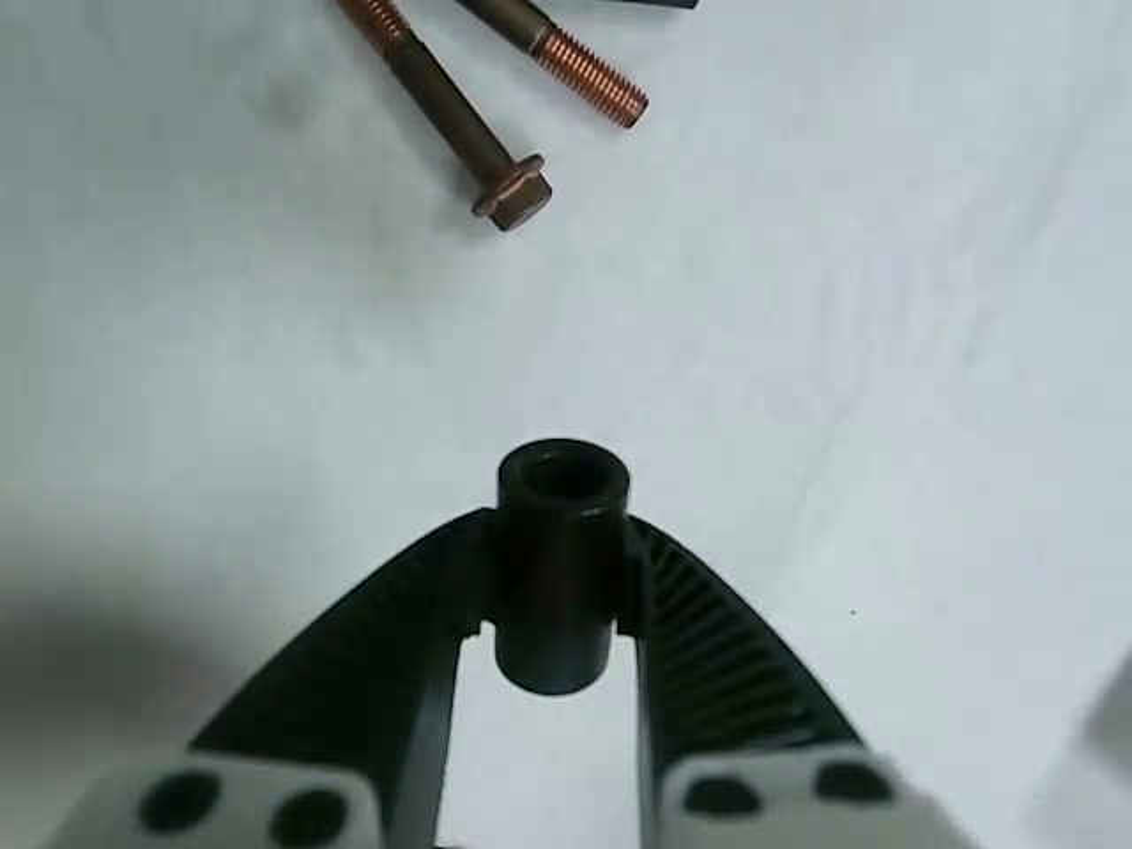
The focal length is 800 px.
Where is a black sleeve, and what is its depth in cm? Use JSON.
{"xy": [563, 550], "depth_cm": 12.0}
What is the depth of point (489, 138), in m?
0.179
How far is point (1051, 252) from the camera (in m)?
0.207
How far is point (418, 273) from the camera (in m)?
0.195
